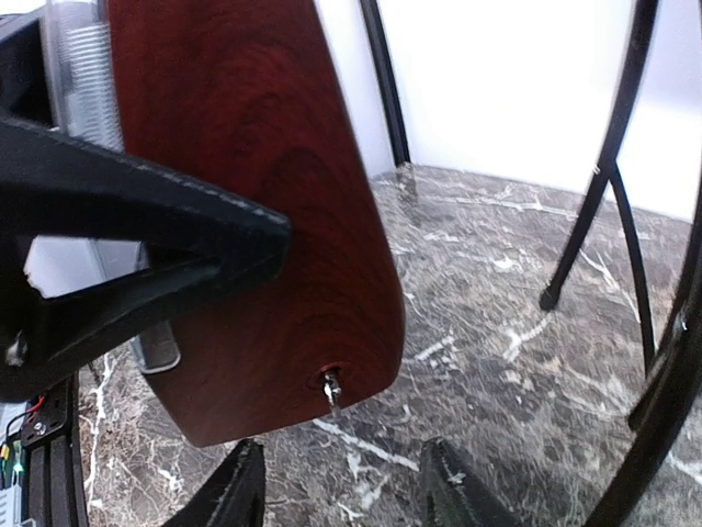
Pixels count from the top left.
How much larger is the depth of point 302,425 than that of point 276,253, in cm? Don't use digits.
Eighteen centimetres

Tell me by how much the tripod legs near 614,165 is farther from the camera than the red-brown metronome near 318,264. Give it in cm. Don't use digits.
Seven centimetres

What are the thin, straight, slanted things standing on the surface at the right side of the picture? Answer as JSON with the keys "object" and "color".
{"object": "legs of a stand", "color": "black"}

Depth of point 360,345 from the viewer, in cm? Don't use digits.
Thirteen centimetres

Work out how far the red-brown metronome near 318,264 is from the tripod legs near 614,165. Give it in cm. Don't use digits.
Nineteen centimetres

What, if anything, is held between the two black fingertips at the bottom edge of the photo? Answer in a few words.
Nothing

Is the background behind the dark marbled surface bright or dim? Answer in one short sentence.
The background is bright white.

